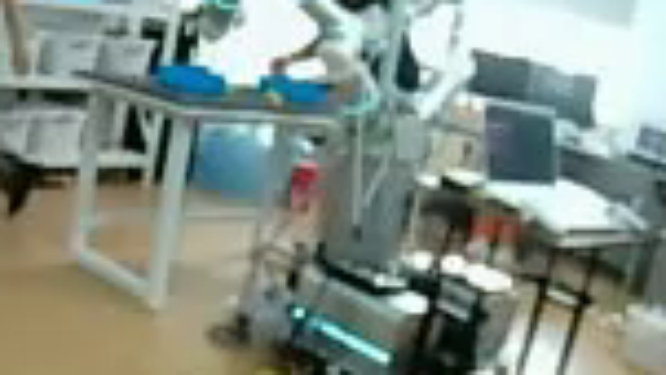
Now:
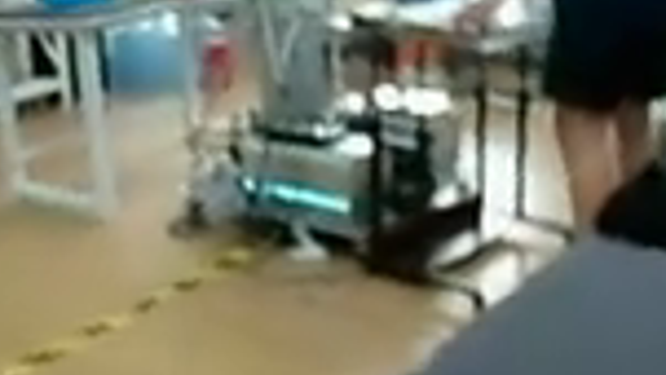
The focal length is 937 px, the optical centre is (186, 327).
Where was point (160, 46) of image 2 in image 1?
[251, 153]
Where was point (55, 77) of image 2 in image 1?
[142, 153]
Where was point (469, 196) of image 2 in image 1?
out of view
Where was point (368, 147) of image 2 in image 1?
[422, 308]
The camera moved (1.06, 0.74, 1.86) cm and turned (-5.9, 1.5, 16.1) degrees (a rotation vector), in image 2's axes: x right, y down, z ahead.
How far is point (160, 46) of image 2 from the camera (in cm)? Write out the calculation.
Same point in image 1: (251, 153)
Lens distortion: too large to triangulate
Estimated depth ≈ 401.5 cm
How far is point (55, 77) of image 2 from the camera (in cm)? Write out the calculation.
Same point in image 1: (142, 153)
Lens distortion: too large to triangulate
Estimated depth ≈ 412.5 cm
